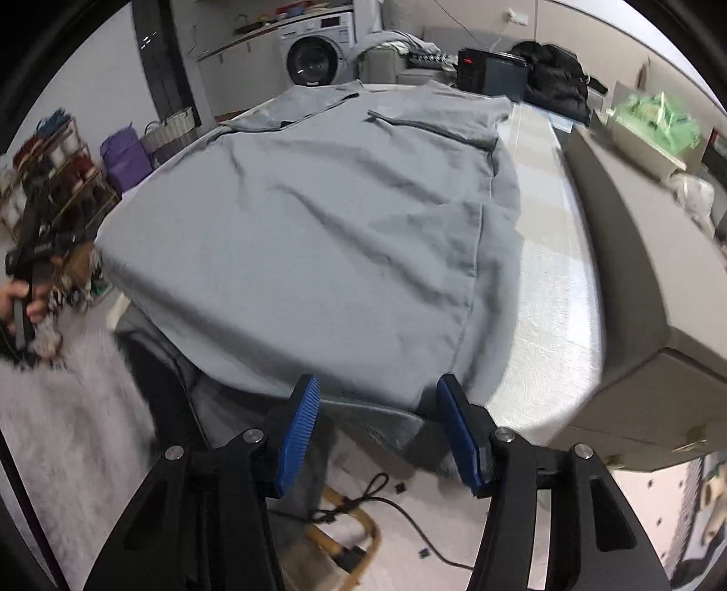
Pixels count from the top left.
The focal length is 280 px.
farther item, pixel (435, 360) vs pixel (421, 80) ... Pixel (421, 80).
pixel (481, 150) distance from viewpoint ... 0.287 m.
pixel (254, 453) camera range ... 0.066 m.
how much farther pixel (407, 536) is than pixel (578, 302) ... 0.284 m.
camera-to-pixel (157, 249) distance ... 0.217 m.
